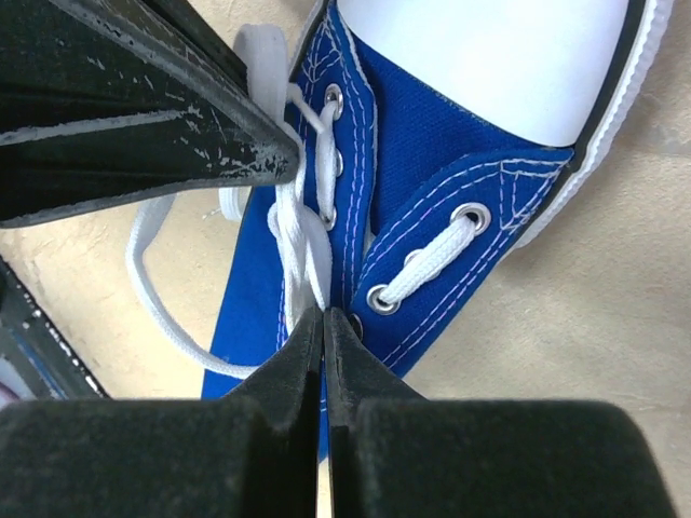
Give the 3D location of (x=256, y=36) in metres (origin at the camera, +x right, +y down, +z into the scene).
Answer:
(-0.024, -0.059, 0.123)

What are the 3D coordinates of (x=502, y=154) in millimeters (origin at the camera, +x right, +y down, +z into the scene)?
(36, -24, 109)

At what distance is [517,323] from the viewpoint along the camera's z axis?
0.166 m

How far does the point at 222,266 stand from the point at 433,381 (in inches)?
4.58

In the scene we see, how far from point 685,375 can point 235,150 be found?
147 mm

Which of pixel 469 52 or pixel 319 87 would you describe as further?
pixel 319 87

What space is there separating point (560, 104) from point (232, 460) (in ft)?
0.330

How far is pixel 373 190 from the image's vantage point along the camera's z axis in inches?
5.12

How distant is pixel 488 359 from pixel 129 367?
259mm

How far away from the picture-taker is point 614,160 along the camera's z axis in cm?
13.4

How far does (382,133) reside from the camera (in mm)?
123

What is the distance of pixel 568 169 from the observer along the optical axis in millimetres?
111

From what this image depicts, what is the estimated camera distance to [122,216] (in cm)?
26.5

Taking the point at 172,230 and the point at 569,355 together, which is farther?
the point at 172,230

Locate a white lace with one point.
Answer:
[302,243]

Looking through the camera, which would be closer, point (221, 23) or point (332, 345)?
point (332, 345)

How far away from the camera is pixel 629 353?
0.493ft

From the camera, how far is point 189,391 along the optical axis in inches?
11.63
